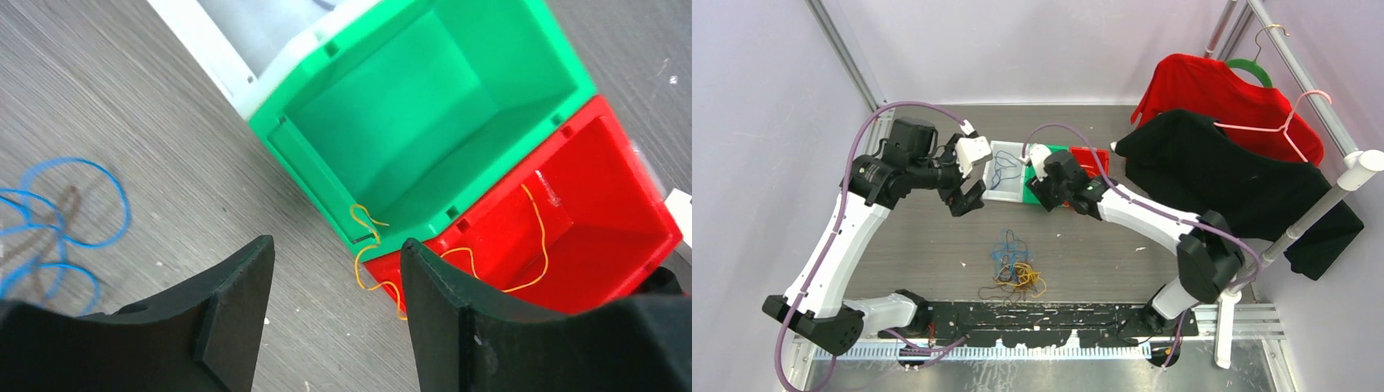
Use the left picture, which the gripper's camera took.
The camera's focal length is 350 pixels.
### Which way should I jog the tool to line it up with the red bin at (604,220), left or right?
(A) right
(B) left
A

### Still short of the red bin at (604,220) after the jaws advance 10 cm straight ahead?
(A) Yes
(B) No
B

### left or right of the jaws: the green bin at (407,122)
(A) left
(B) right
B

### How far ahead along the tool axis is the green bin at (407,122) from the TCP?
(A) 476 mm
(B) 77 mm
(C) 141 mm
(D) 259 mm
C

